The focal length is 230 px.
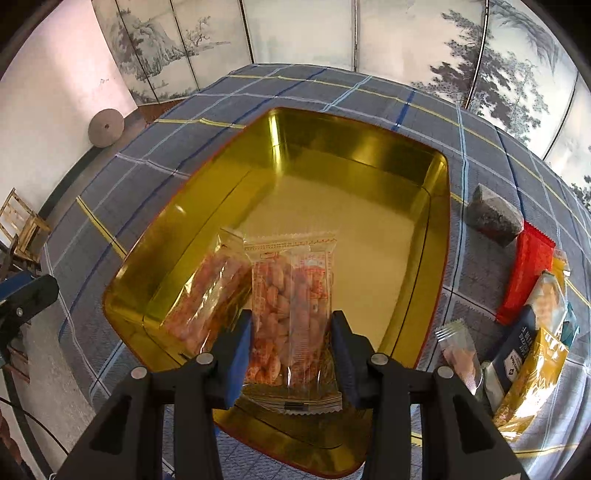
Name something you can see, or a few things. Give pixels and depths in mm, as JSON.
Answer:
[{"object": "gold tin", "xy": [369, 155], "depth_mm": 195}]

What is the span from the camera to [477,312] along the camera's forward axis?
0.429 feet

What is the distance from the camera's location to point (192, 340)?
122 mm

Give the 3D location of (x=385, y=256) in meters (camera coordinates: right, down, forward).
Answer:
(0.071, 0.001, 0.162)

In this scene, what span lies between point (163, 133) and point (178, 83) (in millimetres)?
1356

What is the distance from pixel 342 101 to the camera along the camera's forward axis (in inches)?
11.58

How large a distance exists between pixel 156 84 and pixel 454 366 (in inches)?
79.68

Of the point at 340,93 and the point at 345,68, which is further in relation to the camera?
the point at 345,68

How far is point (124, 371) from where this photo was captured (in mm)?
129

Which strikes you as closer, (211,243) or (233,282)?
(233,282)

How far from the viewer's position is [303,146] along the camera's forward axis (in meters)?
0.223

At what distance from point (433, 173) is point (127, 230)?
12.20 inches

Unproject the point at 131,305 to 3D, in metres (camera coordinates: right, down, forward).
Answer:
(-0.117, 0.037, 0.134)

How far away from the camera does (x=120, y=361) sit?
0.133 metres

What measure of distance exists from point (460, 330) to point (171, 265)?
8.96 inches

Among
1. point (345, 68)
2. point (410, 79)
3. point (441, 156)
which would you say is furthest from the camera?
point (345, 68)

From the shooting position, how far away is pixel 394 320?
5.41 inches

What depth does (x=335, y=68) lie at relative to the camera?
402 mm
